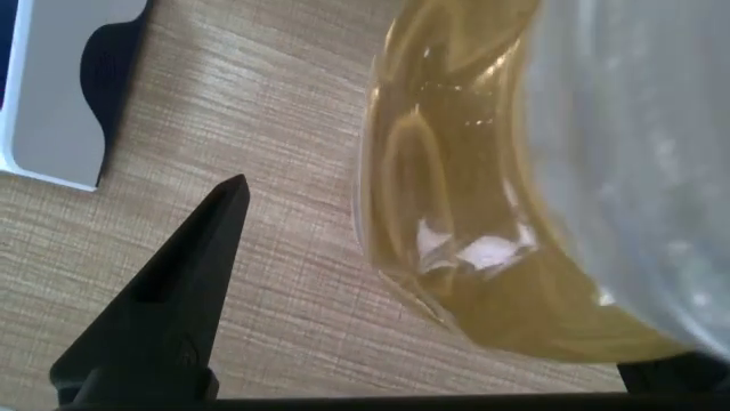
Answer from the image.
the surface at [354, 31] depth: 7.4 inches.
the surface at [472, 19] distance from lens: 7.5 inches.
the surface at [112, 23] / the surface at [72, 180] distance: 2.8 inches.
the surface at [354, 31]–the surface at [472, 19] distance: 2.4 inches.
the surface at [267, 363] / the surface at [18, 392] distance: 4.5 inches.
